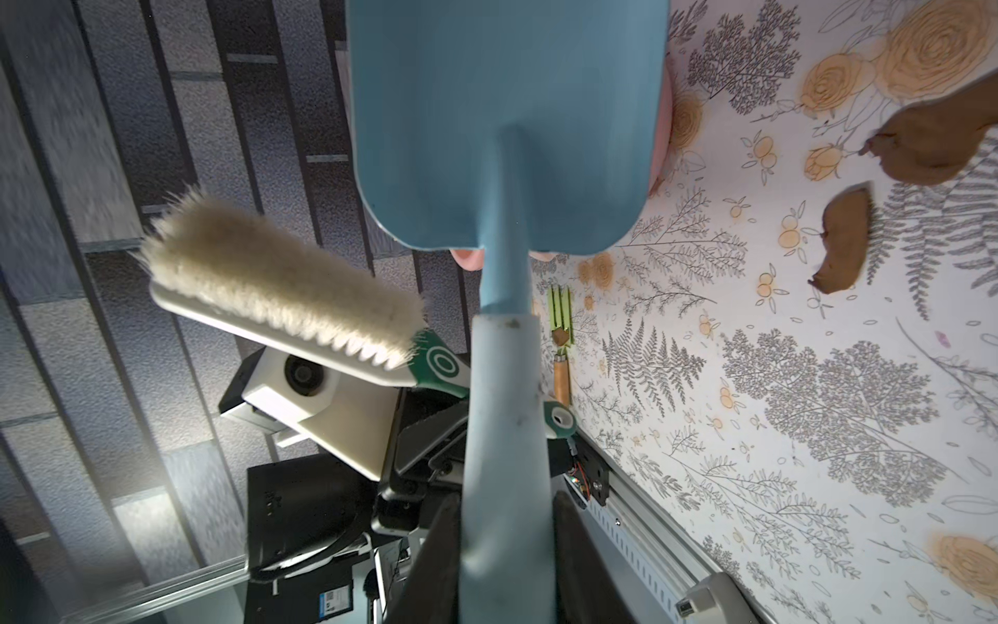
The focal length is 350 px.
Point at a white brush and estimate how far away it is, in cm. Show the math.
Position in the image: (237, 276)
Endpoints: (291, 353), (329, 253)
Size in pixels = √((329 - 291)² + (353 - 253)²) = 107 px
Physical size ≈ 3.5 cm
Distance from the camera = focal length × physical size / size in pixels = 350 × 3.5 / 107 = 11.4 cm
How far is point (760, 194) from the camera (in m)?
0.243
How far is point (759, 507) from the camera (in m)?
0.285
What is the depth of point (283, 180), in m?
0.635
